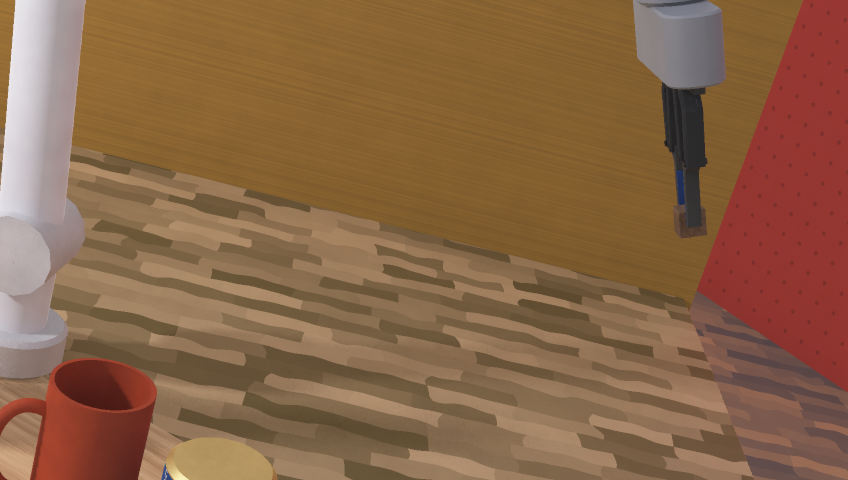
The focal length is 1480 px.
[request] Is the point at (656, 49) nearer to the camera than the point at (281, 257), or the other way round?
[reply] The point at (656, 49)
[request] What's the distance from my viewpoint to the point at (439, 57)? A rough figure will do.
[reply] 1.7 m
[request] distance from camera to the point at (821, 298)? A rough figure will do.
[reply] 3.7 m
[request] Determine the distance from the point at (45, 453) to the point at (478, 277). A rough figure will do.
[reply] 0.7 m
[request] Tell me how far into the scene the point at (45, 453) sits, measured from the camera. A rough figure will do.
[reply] 1.0 m
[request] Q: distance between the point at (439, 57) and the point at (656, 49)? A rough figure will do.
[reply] 0.7 m
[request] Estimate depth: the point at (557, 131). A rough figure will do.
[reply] 1.7 m
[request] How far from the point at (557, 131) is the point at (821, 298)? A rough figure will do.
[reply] 2.2 m
